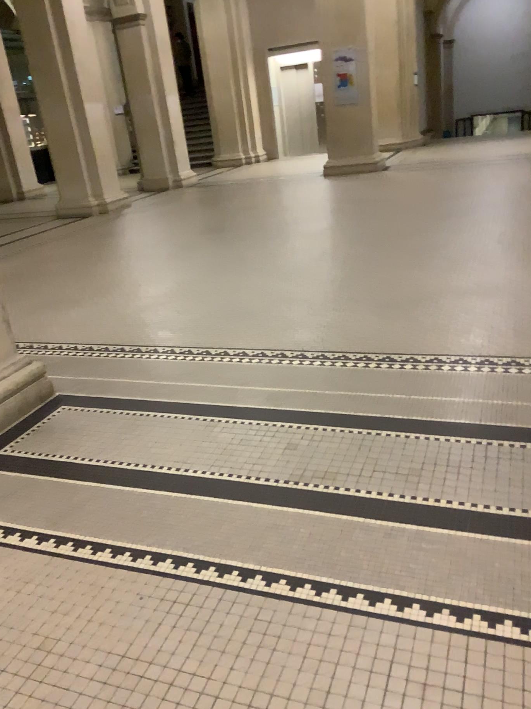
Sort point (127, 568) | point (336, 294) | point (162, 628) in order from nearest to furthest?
point (162, 628), point (127, 568), point (336, 294)

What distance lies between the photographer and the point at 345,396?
3025mm

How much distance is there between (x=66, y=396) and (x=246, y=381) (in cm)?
101

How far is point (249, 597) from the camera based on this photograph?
1847mm

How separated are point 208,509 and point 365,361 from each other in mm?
1435

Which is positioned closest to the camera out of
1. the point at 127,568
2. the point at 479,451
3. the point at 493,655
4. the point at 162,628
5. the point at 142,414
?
the point at 493,655

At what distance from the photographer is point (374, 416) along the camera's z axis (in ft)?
9.18

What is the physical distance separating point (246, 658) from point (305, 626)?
18cm

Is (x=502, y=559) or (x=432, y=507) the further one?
(x=432, y=507)

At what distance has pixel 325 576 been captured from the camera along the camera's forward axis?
6.18 feet

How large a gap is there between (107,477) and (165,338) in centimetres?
163

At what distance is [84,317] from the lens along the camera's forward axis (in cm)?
462

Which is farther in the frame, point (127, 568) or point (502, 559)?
point (127, 568)

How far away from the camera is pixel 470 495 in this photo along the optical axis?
2174 millimetres

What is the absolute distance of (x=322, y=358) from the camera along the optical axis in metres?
3.49

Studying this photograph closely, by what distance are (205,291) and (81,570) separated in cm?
309

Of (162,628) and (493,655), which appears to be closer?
(493,655)

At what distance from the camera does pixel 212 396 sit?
3.21 metres

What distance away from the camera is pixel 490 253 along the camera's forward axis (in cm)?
496

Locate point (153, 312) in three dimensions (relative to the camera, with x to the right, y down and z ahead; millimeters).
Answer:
(-834, -317, 4578)

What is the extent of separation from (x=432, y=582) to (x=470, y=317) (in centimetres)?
231

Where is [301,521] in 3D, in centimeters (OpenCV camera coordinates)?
(13, 58, 216)

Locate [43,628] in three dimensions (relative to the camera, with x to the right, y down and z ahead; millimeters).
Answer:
(-659, 813, 1834)
